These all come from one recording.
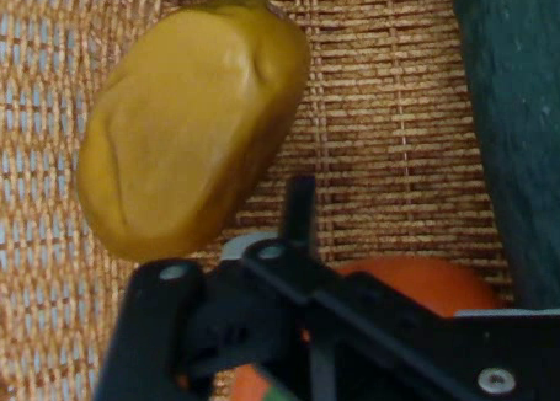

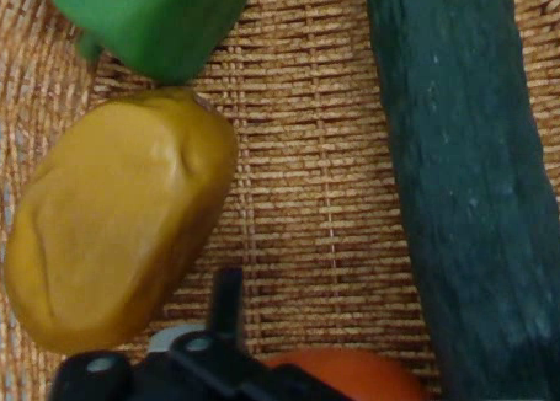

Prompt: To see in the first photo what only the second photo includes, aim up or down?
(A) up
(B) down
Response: A

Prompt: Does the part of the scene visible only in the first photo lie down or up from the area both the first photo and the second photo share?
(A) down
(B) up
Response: A

